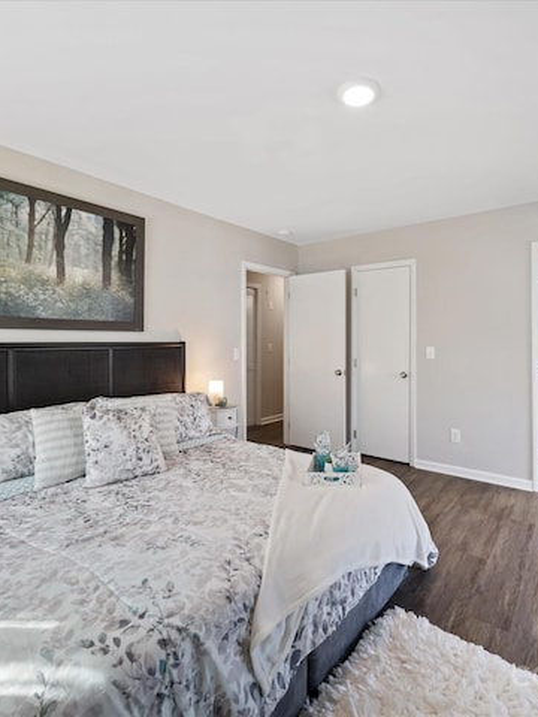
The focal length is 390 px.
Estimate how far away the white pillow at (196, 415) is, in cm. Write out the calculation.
Edge pixels: (193, 392), (193, 441)
Real size ≈ 34.9 cm
Size in the image = 441 − 392 = 49 px
Depth = focal length × real size / size in the image = 390 × 34.9 / 49 = 277.8 cm
